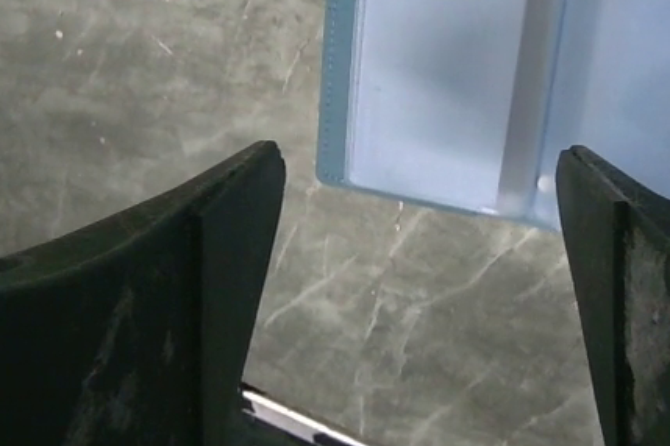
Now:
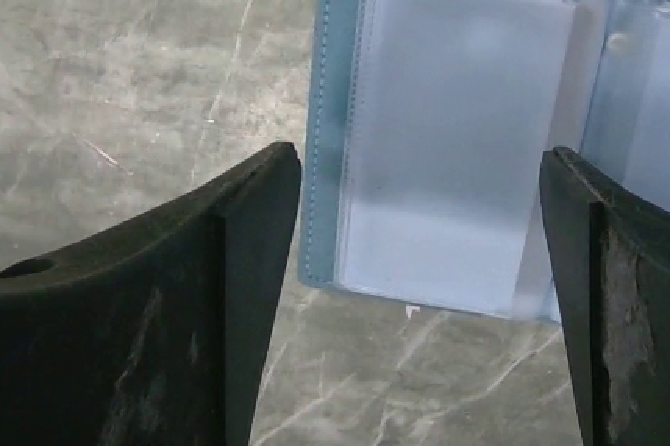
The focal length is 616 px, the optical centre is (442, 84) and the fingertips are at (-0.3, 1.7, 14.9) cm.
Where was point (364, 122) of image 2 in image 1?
[366, 30]
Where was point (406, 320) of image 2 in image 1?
[399, 209]
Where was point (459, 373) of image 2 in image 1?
[444, 264]
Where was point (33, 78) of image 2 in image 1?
out of view
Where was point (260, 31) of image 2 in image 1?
out of view
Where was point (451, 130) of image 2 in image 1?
[439, 36]
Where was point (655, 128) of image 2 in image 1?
[616, 27]
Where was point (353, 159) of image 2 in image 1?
[358, 63]
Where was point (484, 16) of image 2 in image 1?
out of view
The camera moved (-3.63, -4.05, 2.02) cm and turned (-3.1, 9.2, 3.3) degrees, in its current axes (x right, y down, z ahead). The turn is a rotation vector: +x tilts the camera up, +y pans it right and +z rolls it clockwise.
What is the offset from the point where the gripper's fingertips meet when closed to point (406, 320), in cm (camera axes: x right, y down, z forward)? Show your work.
Same point in image 1: (399, 209)
Lens distortion: small
Without the rotation = (399, 209) rotated by (3.1, -9.2, -3.3) degrees = (305, 182)
Shift in y = 182 - 320 = -138 px
Pixels from centre = 182 - 84 = 98 px
Depth = (focal length · move down - pixels from centre · move ahead) / shift = (616 · (-4.05) - 98 · 2.02) / (-138) = (-2494.8 - 197.96) / (-138) = -2692.76 / (-138) = 19.5 cm
Right of the camera = (x - centre x) · depth / focal length = (406 - 442) · 19.5 / 616 = -1.1 cm
Down from the camera = (y - centre y) · depth / focal length = (320 - 84) · 19.5 / 616 = 7.5 cm
From the fingertips = (right, down, depth) - fingertips = (-1.1, 7.5, 19.5) - (-0.3, 1.7, 14.9) = (-0.8, 5.8, 4.6) cm
Would closing now pinch that exact spot? no
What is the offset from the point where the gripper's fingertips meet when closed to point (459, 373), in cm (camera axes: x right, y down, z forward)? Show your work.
Same point in image 1: (444, 264)
Lens distortion: small
Without the rotation = (444, 264) rotated by (3.1, -9.2, -3.3) degrees = (354, 233)
Shift in y = 233 - 373 = -140 px
Pixels from centre = 233 - 84 = 149 px
Depth = (focal length · move down - pixels from centre · move ahead) / shift = (616 · (-4.05) - 149 · 2.02) / (-140) = (-2494.8 - 300.98) / (-140) = -2795.78 / (-140) = 20.0 cm
Right of the camera = (x - centre x) · depth / focal length = (459 - 442) · 20.0 / 616 = 0.6 cm
Down from the camera = (y - centre y) · depth / focal length = (373 - 84) · 20.0 / 616 = 9.4 cm
From the fingertips = (right, down, depth) - fingertips = (0.6, 9.4, 20.0) - (-0.3, 1.7, 14.9) = (0.9, 7.7, 5.1) cm
Would closing now pinch that exact spot? no
